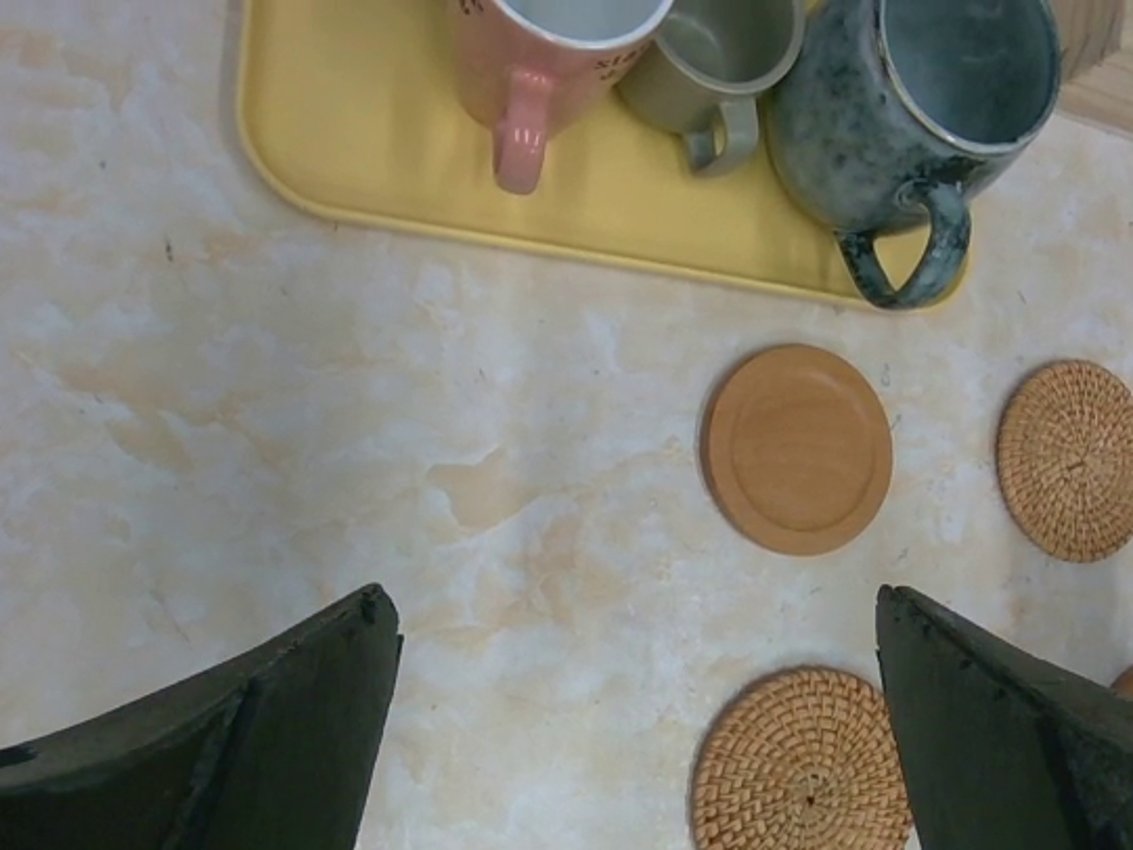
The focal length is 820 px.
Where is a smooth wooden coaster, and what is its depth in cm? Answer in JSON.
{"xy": [796, 438], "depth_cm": 34.9}
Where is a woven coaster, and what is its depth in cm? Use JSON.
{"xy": [801, 811], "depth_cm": 34.3}
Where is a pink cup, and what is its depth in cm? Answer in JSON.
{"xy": [541, 61], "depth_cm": 24.1}
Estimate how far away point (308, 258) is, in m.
0.293
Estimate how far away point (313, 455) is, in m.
0.291
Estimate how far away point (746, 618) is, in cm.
34.3
